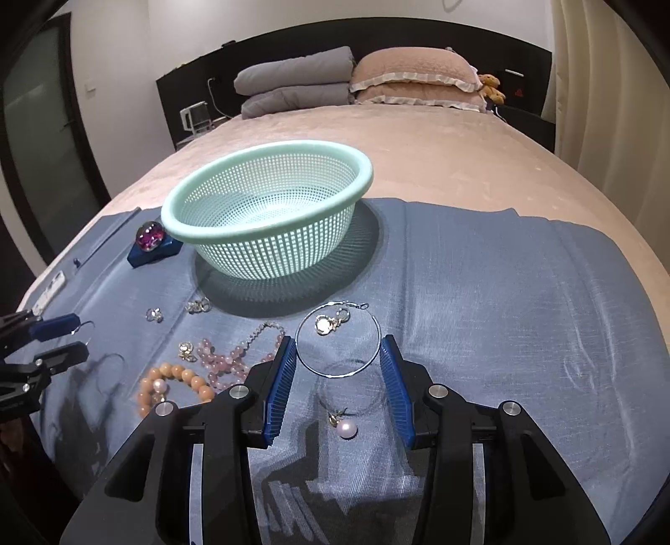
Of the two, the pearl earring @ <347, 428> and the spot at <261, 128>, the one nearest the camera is the pearl earring @ <347, 428>.
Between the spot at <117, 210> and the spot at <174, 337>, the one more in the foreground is the spot at <174, 337>.
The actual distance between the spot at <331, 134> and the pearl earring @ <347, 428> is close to 0.623 m.
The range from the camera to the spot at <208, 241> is 0.157 m.
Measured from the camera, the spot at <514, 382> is 0.133 m away.
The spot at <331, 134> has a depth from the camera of 0.568 m.
